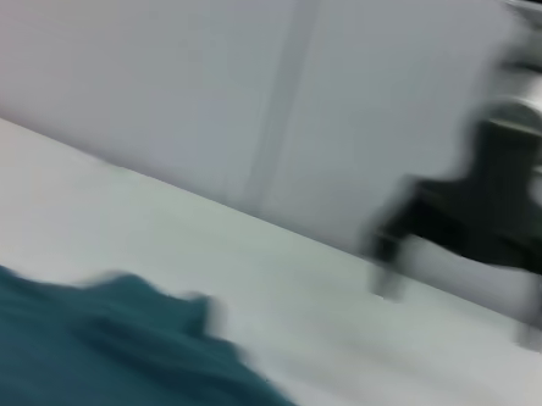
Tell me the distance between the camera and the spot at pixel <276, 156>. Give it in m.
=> 0.904
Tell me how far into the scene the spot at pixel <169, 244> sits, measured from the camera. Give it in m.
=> 0.752
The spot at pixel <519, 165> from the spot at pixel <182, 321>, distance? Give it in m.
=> 0.285
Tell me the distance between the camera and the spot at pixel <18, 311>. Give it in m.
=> 0.542
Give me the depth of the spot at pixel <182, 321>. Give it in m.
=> 0.588
